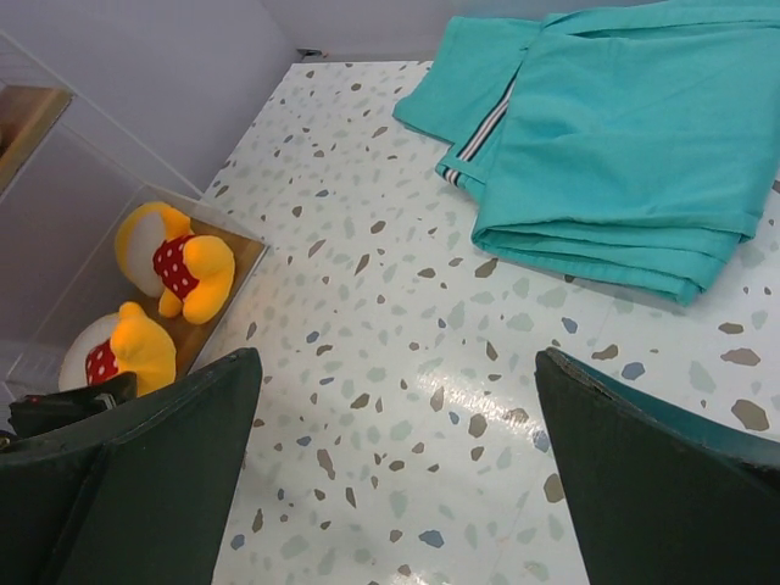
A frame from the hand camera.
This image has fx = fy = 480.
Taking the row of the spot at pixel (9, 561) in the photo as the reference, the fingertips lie above it.
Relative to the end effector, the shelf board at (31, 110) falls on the left.
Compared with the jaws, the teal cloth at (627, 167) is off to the right.
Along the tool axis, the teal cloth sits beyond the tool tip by 222 mm.
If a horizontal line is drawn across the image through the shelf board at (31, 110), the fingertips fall below it.
